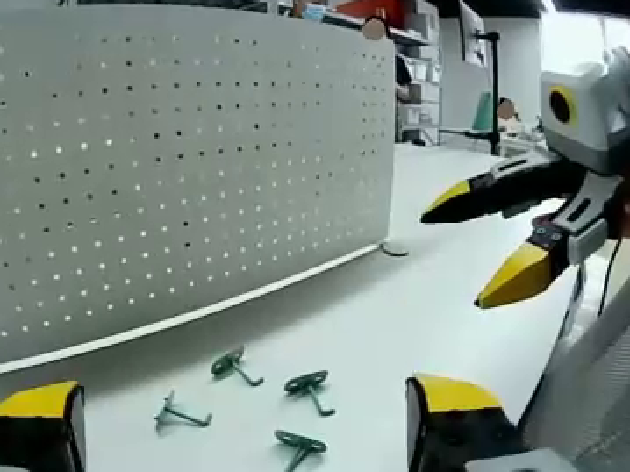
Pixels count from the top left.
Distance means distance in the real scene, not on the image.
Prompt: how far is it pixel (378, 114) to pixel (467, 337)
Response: 368mm

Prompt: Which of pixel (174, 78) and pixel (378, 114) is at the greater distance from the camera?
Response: pixel (378, 114)

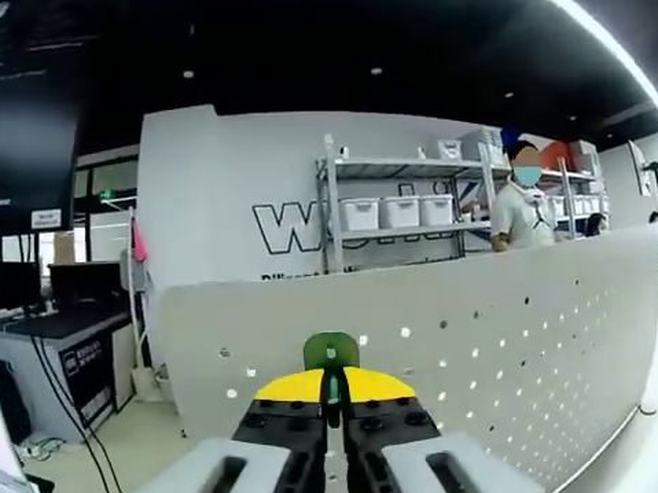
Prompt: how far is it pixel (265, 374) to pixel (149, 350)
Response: 2557mm

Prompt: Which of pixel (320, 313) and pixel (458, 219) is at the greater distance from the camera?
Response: pixel (458, 219)

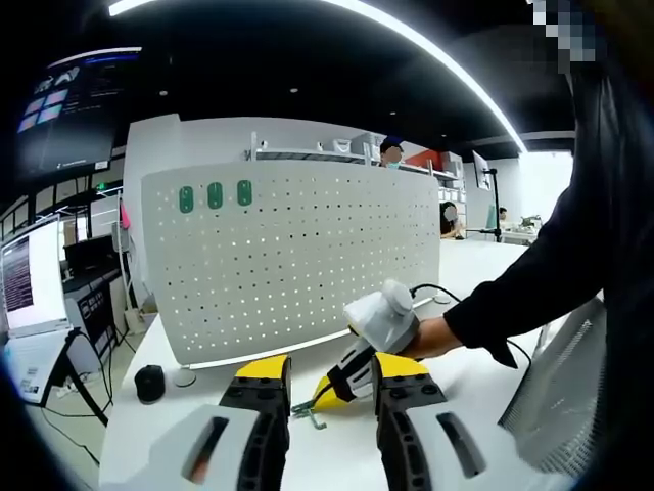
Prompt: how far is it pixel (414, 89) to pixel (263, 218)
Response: 3211mm

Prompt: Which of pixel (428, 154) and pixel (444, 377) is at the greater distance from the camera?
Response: pixel (428, 154)

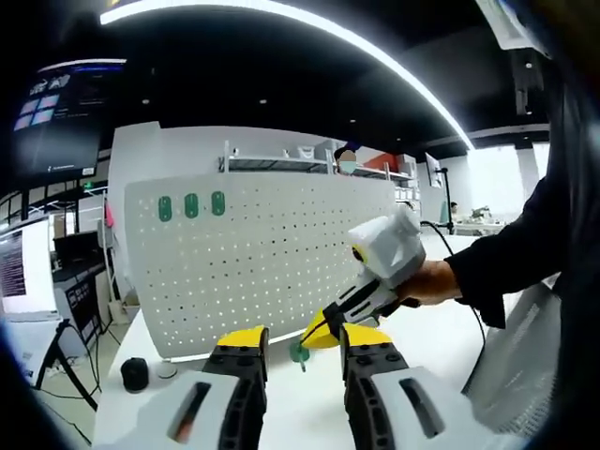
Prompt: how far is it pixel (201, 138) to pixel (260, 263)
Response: 2901mm

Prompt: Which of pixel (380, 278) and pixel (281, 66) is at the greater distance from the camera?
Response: pixel (281, 66)

